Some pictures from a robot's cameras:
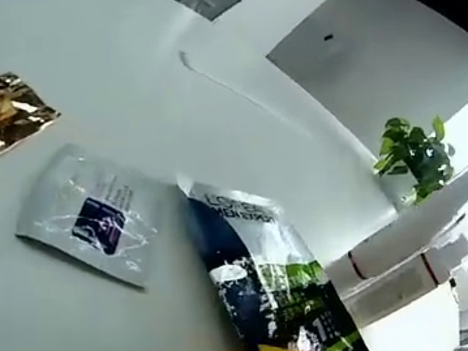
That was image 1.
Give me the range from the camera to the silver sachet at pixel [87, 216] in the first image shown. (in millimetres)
~111 mm
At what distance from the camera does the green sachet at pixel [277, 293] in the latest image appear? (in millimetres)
~135 mm
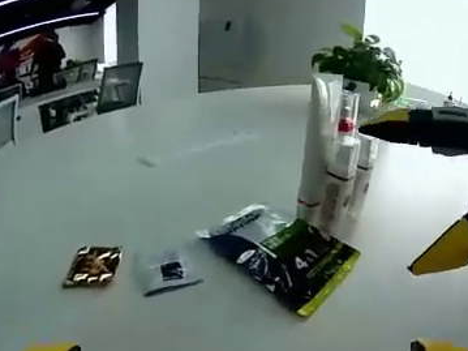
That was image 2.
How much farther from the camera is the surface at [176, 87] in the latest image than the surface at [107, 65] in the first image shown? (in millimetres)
2716 mm
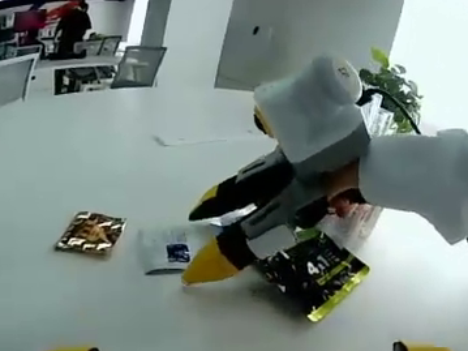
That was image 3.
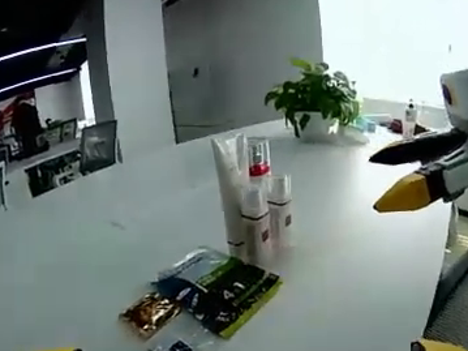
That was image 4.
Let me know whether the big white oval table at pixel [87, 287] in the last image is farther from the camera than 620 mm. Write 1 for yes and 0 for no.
0
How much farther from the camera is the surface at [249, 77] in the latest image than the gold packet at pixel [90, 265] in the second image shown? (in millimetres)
2799 mm
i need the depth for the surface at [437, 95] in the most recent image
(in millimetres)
~1829 mm
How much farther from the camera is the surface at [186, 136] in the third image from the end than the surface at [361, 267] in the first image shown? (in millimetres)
472 mm
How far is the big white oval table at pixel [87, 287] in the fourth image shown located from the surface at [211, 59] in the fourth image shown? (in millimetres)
~3427 mm
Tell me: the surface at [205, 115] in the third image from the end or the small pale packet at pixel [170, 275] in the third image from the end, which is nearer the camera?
the small pale packet at pixel [170, 275] in the third image from the end
